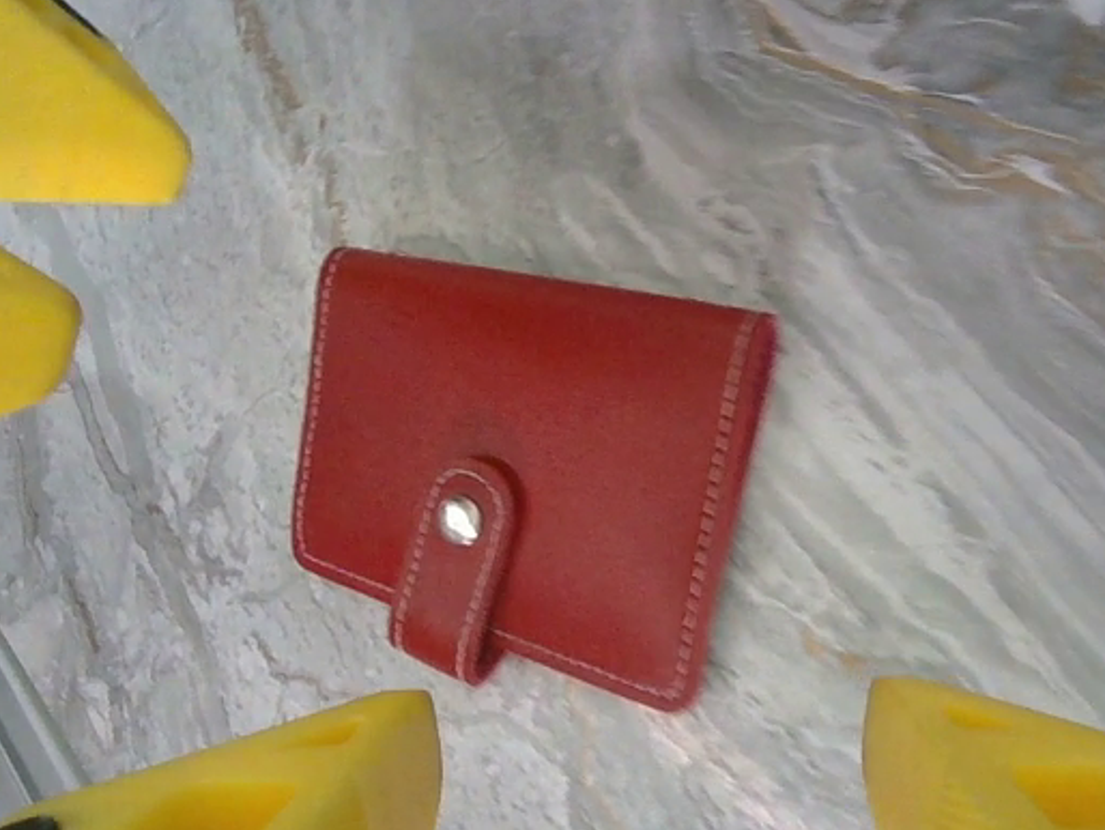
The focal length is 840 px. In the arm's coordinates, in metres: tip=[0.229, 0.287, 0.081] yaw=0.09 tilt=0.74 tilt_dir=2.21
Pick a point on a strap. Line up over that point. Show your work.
Strap: pixel (463, 527)
Going straight down, the gripper lands at: (807, 652)
Error right in the picture ≈ -0.062 m
Error up in the picture ≈ 0.024 m
Picture right, in the arm's axes = (cos(yaw), sin(yaw)) = (cos(0.09), sin(0.09)) = (0.996, 0.090)
Picture up, in the arm's axes = (-sin(yaw), cos(yaw)) = (-0.090, 0.996)
Move = error right · picture right + error up · picture up = -0.062 · (0.996, 0.090) + 0.024 · (-0.090, 0.996) = (-0.064, 0.018) m
New position = tip + move = (0.229, 0.287) + (-0.064, 0.018) = (0.165, 0.305) m
Length of the move = √((-0.064)² + 0.018²) = 0.066 m
Lined up before moving (within 0.02 m)? 0.066 ≥ 0.02, so no
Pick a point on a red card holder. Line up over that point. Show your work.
Red card holder: pixel (525, 448)
Going straight down, the gripper lands at: (807, 652)
Error right in the picture ≈ -0.050 m
Error up in the picture ≈ 0.039 m
Picture right, in the arm's axes = (cos(yaw), sin(yaw)) = (cos(0.09), sin(0.09)) = (0.996, 0.090)
Picture up, in the arm's axes = (-sin(yaw), cos(yaw)) = (-0.090, 0.996)
Move = error right · picture right + error up · picture up = -0.050 · (0.996, 0.090) + 0.039 · (-0.090, 0.996) = (-0.053, 0.034) m
New position = tip + move = (0.229, 0.287) + (-0.053, 0.034) = (0.176, 0.321) m
Length of the move = √((-0.053)² + 0.034²) = 0.063 m
Lined up before moving (within 0.02 m)? 0.063 ≥ 0.02, so no
